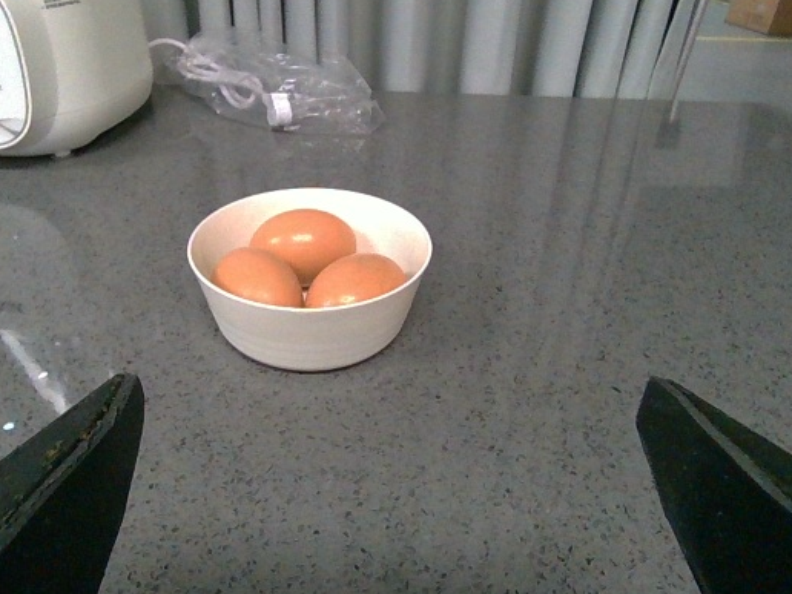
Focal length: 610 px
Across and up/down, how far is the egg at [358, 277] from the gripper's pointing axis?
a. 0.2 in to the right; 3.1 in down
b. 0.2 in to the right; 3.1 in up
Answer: a. 0.2 in to the right; 3.1 in down
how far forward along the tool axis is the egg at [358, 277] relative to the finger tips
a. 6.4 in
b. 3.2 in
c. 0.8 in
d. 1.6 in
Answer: a. 6.4 in
